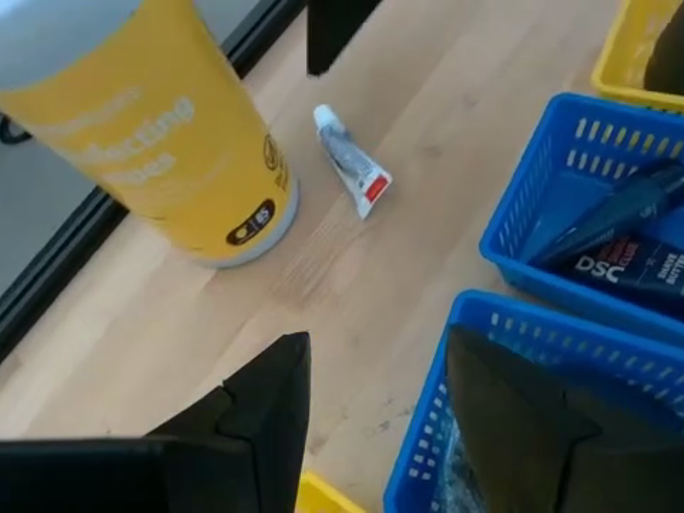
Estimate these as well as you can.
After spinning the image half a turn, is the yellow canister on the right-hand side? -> yes
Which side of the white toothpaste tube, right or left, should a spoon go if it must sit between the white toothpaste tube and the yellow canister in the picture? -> left
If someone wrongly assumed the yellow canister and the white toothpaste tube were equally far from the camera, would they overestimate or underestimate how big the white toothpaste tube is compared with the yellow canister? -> underestimate
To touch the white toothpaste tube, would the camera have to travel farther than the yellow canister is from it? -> yes
